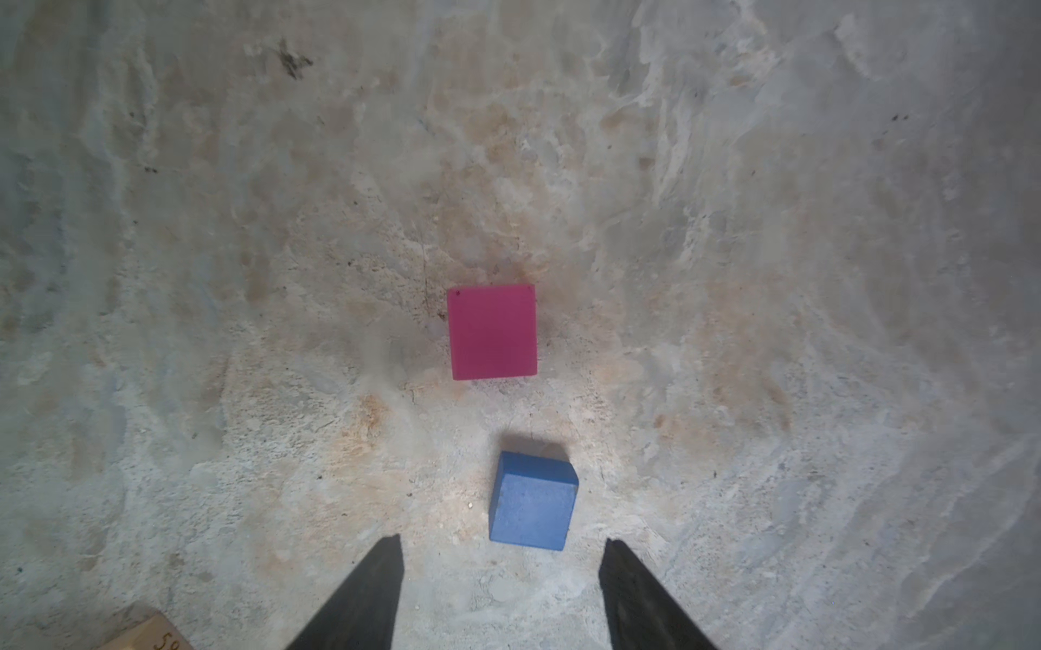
**Question:** Does a 1 cm opening suffice to grasp the blue cube across its width? True or false?
**Answer:** False

**Question:** Report the depth value at the blue cube. Measure in cm.
**Answer:** Roughly 13.8 cm from the viewpoint.

